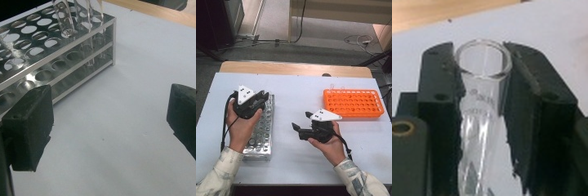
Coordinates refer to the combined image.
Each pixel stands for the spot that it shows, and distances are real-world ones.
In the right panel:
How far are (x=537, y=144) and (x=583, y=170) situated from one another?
14mm

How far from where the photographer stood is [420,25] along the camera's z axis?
422mm

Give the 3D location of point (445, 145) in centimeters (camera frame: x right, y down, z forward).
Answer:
(-1.1, 1.1, 8.5)

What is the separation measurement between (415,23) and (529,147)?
0.37 m

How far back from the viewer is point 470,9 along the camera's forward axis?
18.29 inches

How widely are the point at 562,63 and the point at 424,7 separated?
0.20 m

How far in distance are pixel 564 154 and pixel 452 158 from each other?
0.03m

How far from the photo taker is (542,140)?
8.4cm

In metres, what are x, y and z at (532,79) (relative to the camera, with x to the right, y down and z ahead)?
(0.010, -0.005, 0.090)

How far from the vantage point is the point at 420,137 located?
71 millimetres

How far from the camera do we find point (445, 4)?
0.47m

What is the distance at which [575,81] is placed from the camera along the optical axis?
357 mm

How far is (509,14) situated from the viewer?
1.406 ft

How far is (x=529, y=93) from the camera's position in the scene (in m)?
0.09

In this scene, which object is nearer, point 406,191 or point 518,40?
point 406,191
